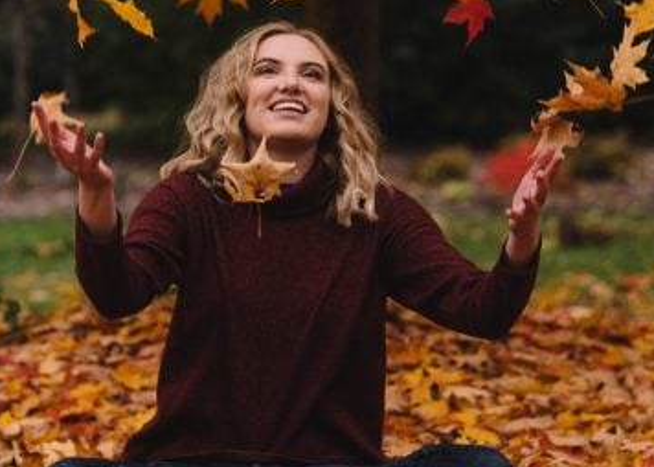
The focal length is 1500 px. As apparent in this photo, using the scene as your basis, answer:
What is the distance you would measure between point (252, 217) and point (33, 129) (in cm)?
70

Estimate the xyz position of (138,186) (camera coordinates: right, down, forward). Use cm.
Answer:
(-218, -54, 1728)

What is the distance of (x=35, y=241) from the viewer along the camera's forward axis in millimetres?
11882

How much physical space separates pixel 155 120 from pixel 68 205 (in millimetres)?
5213

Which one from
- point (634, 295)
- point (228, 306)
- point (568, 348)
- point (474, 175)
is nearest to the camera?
point (228, 306)

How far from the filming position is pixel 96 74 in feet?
69.2

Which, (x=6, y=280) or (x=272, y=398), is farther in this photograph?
(x=6, y=280)

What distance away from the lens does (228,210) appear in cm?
342

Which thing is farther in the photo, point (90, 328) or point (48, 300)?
point (48, 300)

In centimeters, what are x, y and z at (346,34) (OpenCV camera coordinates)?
(7, -76, 569)

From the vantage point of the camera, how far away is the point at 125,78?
20.2 metres

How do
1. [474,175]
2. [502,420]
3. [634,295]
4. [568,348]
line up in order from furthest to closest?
[474,175]
[634,295]
[568,348]
[502,420]

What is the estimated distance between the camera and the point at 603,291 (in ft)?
28.5

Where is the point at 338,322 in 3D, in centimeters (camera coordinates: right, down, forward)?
(3, 20, 336)

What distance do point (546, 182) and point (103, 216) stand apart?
0.90 metres

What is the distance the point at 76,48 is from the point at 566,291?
12876mm

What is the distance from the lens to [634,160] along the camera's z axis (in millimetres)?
16572

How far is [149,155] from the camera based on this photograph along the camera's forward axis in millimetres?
20301

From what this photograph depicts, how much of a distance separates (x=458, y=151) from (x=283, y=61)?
13385 millimetres

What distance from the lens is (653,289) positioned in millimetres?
8843

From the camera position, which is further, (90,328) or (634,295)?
(634,295)

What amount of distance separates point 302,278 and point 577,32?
17.6m

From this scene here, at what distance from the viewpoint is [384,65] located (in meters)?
20.0
